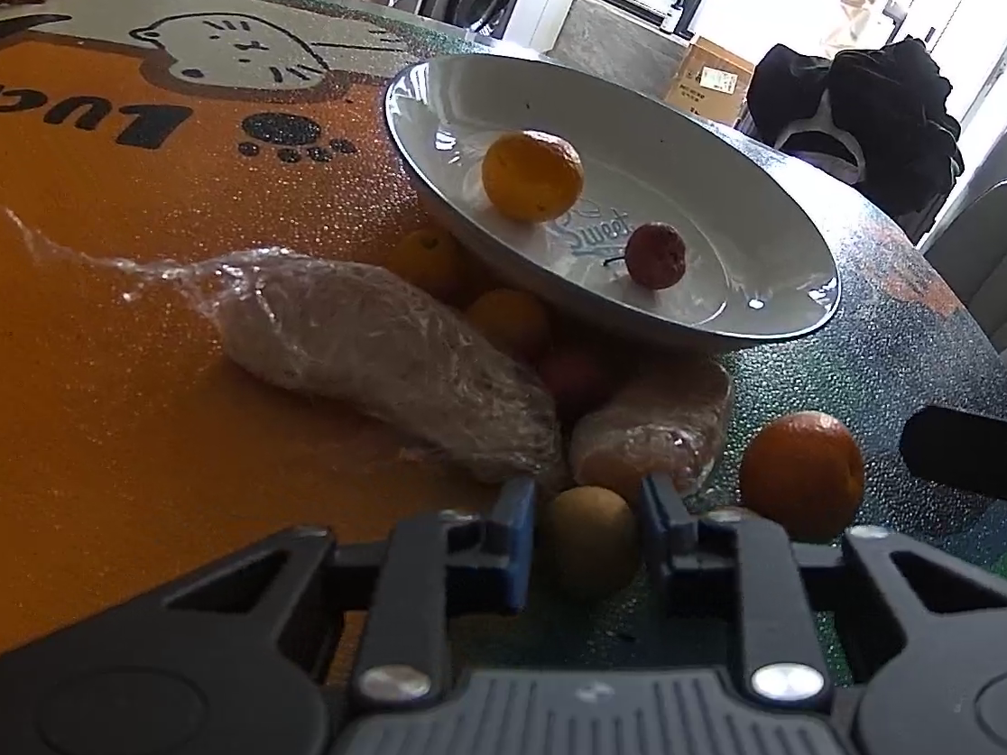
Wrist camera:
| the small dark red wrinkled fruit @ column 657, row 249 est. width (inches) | 1.0 |
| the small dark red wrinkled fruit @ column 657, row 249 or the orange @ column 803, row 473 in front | orange |
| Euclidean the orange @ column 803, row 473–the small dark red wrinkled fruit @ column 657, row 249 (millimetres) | 108 |
